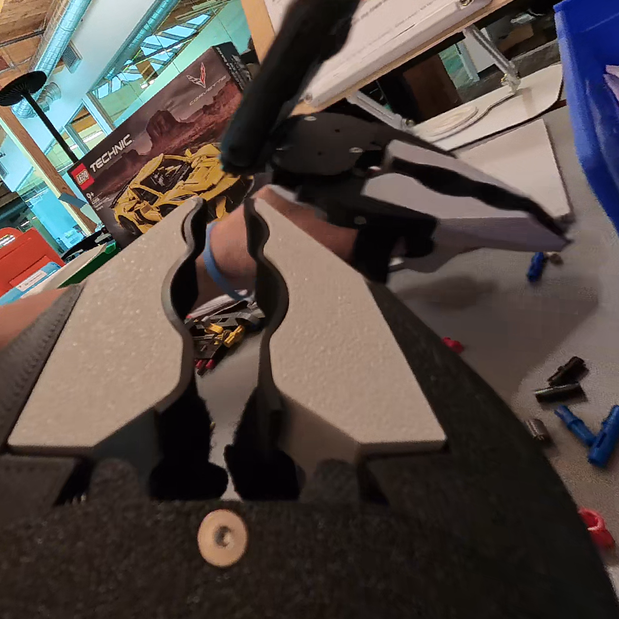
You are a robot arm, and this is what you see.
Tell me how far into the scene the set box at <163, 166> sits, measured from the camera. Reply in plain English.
The depth is 633 mm.
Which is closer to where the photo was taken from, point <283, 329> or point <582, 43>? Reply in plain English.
That would be point <283, 329>.
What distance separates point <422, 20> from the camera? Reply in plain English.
I'd say 407 mm.
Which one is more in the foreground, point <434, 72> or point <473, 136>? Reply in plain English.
Point <473, 136> is closer to the camera.
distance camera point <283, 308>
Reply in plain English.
91 mm from the camera.
